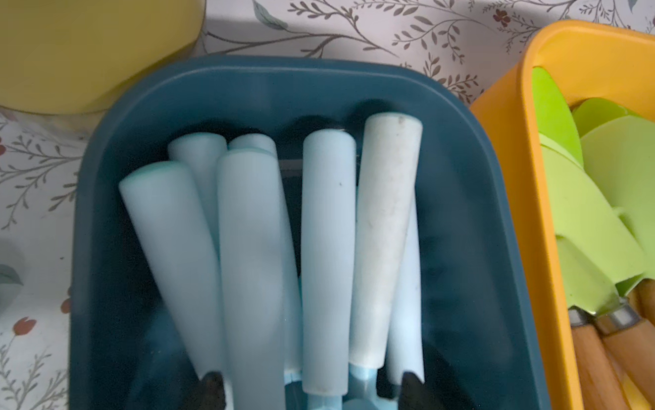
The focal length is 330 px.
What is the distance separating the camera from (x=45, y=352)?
0.461ft

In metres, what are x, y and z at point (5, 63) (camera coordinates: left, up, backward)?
(0.087, 0.036, -0.084)

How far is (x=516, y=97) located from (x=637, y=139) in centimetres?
9.7

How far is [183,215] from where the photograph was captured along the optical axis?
0.390 feet

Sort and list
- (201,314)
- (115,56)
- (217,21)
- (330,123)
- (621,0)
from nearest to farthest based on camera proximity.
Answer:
(115,56) → (201,314) → (330,123) → (217,21) → (621,0)

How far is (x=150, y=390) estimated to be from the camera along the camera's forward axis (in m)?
0.128

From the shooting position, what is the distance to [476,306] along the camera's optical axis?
0.545 feet

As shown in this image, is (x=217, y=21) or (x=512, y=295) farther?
(x=217, y=21)

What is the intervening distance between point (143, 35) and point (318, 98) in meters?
0.071

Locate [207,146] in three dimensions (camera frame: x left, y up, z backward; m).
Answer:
(0.051, 0.023, -0.136)

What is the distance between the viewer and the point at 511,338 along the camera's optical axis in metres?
0.148

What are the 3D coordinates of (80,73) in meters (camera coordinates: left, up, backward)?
(0.076, 0.038, -0.097)

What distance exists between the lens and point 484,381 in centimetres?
16.1

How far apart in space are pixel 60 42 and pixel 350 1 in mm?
187

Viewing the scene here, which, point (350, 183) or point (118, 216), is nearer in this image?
point (118, 216)

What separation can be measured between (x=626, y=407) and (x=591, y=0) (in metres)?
0.305

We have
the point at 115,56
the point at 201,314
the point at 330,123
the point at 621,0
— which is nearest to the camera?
the point at 115,56

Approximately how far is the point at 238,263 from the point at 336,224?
0.043 meters

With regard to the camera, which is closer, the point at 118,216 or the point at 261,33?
the point at 118,216

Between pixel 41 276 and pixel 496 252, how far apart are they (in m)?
0.206

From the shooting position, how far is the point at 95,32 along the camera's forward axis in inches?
3.39

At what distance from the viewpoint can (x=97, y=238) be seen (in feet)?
0.328

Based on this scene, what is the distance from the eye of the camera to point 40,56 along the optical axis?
8.5 cm
